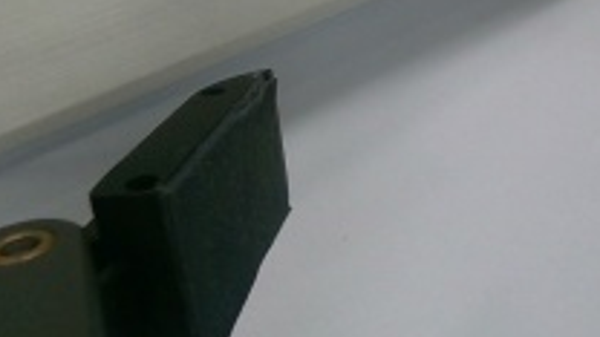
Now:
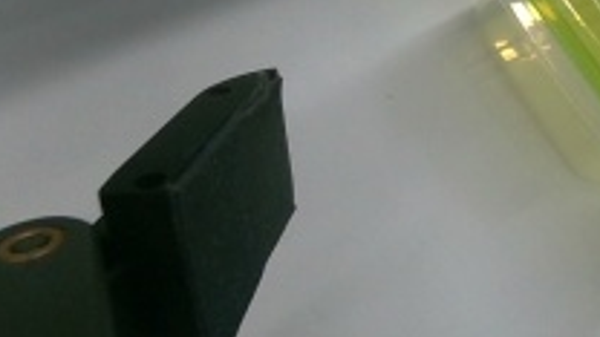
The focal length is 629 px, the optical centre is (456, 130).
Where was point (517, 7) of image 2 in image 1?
moved
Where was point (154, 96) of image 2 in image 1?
hidden
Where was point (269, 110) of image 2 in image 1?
on the gripper
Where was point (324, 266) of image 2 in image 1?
out of view
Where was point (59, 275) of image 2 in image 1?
on the gripper
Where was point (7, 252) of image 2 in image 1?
on the gripper
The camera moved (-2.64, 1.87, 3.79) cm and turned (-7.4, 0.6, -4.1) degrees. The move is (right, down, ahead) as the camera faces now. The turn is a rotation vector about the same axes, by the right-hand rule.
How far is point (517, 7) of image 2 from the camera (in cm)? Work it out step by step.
Match in image 1: it moved, so can't triangulate
Depth by eye ~ 18.6 cm
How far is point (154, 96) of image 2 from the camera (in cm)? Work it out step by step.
Match in image 1: hidden, so can't triangulate
Depth by eye ~ 18.2 cm
